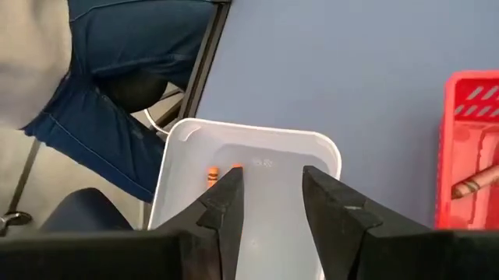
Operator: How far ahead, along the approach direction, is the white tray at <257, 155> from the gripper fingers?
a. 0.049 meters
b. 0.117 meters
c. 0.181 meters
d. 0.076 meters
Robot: b.
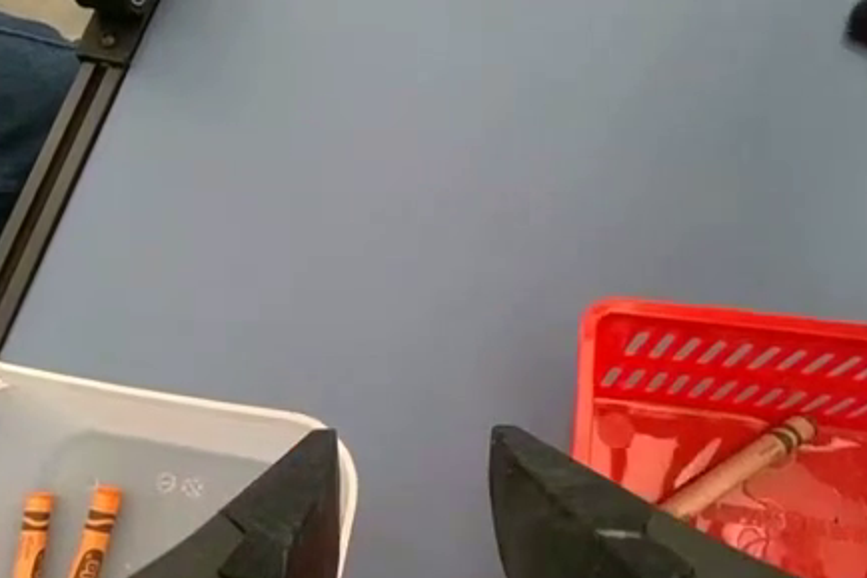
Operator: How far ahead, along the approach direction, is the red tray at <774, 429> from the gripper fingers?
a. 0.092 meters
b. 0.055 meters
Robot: a.
